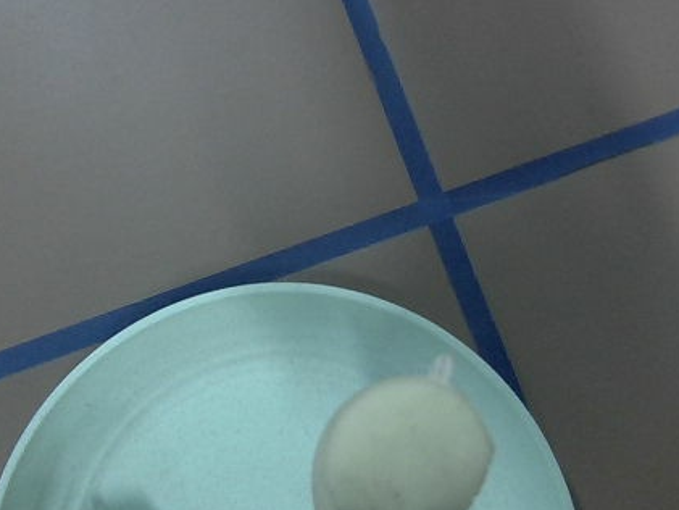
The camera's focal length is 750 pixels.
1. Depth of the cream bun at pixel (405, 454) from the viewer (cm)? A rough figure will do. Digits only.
13
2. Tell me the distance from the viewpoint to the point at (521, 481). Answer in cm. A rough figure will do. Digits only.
26
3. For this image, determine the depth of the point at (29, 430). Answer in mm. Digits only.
248
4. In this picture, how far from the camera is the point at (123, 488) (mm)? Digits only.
267
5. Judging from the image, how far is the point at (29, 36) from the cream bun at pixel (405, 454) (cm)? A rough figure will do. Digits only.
24
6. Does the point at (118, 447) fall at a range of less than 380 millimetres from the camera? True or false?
True
